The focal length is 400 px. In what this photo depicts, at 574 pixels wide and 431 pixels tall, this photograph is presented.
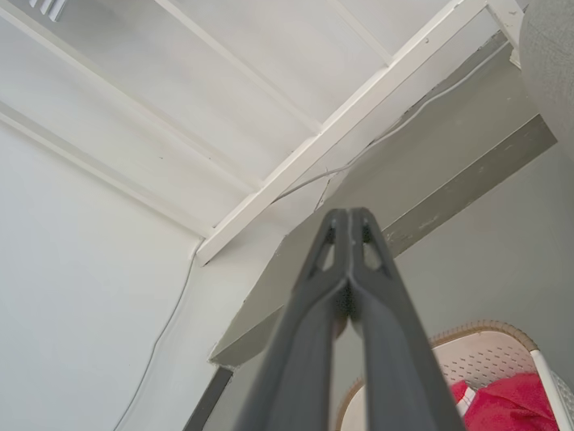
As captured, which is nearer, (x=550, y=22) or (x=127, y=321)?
(x=550, y=22)

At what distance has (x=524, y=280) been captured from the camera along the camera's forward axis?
1.741 ft

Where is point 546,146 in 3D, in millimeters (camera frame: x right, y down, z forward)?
(432, -113, 602)

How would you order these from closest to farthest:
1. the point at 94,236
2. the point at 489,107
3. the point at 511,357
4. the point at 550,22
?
the point at 550,22, the point at 511,357, the point at 489,107, the point at 94,236

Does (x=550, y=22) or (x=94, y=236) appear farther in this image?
(x=94, y=236)

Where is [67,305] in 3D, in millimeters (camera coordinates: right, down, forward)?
(-462, 189, 901)

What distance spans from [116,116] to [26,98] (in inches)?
6.63

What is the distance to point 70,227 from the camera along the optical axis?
89.4 cm

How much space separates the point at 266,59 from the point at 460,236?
604 millimetres

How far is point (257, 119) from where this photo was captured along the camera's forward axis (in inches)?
39.87

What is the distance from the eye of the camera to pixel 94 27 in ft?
2.937

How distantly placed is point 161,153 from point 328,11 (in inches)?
19.90

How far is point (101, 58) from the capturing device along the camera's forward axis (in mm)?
936

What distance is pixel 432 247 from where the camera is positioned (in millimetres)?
710

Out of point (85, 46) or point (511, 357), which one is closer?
point (511, 357)

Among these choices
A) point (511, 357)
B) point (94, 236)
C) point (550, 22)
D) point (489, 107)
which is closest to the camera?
point (550, 22)

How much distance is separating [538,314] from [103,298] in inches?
33.61

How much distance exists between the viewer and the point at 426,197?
2.271 ft

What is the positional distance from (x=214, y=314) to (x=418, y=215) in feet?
1.932

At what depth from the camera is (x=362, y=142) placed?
1009 millimetres

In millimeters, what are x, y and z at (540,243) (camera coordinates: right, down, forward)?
(367, 43, 535)

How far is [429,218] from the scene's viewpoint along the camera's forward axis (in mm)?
718

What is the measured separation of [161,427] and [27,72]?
845mm
